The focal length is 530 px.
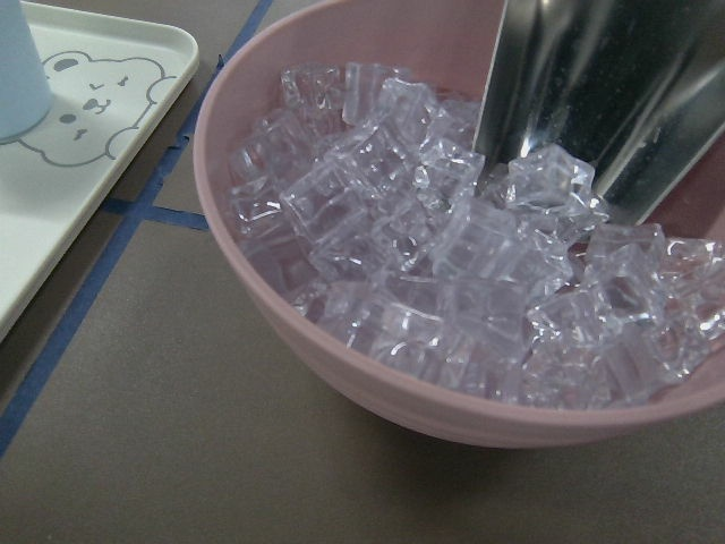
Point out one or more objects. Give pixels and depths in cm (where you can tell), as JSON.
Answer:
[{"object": "scoop", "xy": [589, 102], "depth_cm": 21.7}, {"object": "cubes", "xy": [453, 261]}]

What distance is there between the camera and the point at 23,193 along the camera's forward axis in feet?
0.916

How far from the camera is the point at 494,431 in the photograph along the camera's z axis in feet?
0.445

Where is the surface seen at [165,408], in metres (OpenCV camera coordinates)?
(-0.081, 0.055, 0.217)

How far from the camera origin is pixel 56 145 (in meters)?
0.300

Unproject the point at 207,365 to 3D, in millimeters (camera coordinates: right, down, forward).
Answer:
(-67, 39, 228)

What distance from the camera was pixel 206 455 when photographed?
0.679ft

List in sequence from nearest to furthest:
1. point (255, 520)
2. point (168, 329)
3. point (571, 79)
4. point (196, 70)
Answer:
1. point (255, 520)
2. point (571, 79)
3. point (168, 329)
4. point (196, 70)

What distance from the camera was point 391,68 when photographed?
244mm

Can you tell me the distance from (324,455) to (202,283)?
10.1 centimetres

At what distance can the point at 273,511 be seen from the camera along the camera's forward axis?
196 mm

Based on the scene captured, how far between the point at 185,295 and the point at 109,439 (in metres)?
0.070

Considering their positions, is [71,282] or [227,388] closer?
[227,388]

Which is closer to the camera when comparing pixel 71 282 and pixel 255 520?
pixel 255 520

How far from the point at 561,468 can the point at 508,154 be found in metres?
0.132

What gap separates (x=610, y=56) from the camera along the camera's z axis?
0.206 metres

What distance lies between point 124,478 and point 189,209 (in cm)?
13.6

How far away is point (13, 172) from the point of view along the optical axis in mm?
287
